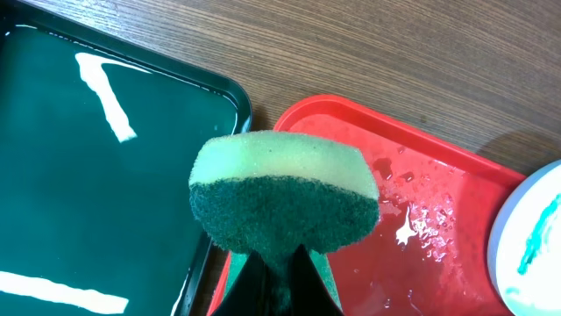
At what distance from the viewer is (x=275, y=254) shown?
0.282 feet

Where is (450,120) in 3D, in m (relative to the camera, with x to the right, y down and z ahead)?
(0.165, -0.037, 0.274)

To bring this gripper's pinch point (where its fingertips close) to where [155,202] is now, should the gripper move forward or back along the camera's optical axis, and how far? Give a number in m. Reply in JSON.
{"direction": "forward", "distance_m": 0.128}

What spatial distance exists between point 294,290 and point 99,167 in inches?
8.10

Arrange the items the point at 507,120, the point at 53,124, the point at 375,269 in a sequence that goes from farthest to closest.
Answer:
the point at 507,120 > the point at 375,269 > the point at 53,124

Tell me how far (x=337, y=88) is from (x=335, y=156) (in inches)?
7.03

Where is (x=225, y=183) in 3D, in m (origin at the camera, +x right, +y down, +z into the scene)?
(-0.015, 0.007, 0.079)

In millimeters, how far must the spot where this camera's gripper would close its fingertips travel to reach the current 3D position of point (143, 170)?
166

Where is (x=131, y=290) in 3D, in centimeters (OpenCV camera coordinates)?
(-12.0, 10.5, 22.5)

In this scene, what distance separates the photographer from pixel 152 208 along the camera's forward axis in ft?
0.733

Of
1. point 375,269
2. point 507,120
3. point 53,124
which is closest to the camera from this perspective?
point 53,124

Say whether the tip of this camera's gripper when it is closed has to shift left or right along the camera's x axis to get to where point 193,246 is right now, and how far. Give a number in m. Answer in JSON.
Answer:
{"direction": "left", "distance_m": 0.071}

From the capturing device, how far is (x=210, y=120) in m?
0.227

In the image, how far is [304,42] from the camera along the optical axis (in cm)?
24.2

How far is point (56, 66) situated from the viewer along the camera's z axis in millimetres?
204

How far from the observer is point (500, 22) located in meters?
0.278

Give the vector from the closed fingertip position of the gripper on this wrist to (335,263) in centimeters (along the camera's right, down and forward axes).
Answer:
(5.0, 6.2, 16.2)

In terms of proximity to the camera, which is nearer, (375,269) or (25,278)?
(25,278)

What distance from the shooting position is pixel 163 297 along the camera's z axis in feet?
0.753

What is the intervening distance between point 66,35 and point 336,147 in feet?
0.725

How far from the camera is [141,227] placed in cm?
22.3

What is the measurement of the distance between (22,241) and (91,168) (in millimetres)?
72

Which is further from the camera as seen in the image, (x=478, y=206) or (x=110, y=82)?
(x=478, y=206)

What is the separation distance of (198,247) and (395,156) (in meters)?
0.191

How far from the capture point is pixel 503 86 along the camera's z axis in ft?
0.931

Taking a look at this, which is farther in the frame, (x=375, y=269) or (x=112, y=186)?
(x=375, y=269)

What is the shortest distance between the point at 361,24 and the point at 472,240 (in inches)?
9.35
